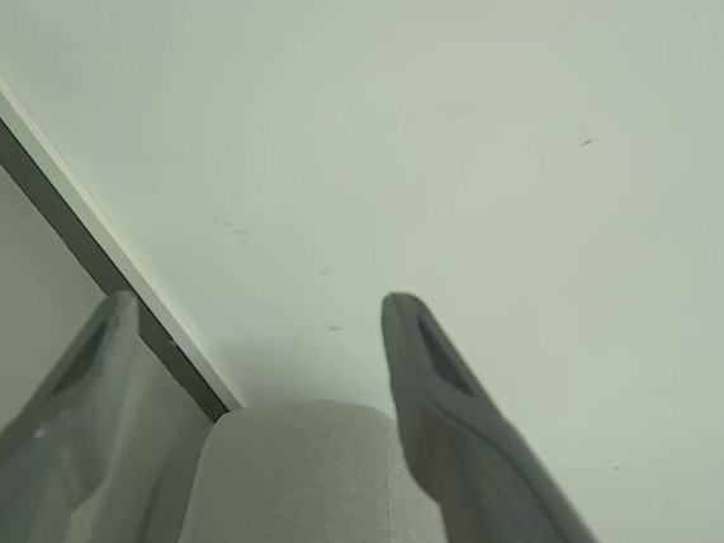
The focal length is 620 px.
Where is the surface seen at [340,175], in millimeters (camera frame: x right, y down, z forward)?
(-23, -103, 662)

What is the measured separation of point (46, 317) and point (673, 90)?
2.301ft

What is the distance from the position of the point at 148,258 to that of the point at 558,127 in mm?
465

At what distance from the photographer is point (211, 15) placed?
55.8 cm

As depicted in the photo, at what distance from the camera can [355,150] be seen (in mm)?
646

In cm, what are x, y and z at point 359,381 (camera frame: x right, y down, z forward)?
(-0.3, 14.8, 83.9)

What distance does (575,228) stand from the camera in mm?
716

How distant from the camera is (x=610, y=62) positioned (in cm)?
61.1

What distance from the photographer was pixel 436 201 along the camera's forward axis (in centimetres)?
68.6

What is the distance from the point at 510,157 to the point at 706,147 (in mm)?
190

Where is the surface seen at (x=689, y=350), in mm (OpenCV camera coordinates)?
(403, 99, 825)

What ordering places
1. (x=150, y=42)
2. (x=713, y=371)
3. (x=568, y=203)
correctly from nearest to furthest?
(x=150, y=42) < (x=568, y=203) < (x=713, y=371)

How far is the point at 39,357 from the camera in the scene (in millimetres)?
648

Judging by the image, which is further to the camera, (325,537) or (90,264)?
(90,264)

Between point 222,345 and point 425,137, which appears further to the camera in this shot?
point 222,345

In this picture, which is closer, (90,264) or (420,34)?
(420,34)

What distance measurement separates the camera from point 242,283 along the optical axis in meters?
0.74

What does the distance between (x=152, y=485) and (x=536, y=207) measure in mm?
571

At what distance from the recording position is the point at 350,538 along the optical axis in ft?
1.97

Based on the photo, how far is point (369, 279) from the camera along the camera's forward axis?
2.438ft

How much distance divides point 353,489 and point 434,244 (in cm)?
28.5

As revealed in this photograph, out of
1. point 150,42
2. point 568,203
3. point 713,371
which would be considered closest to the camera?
point 150,42

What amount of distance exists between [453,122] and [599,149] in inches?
5.92
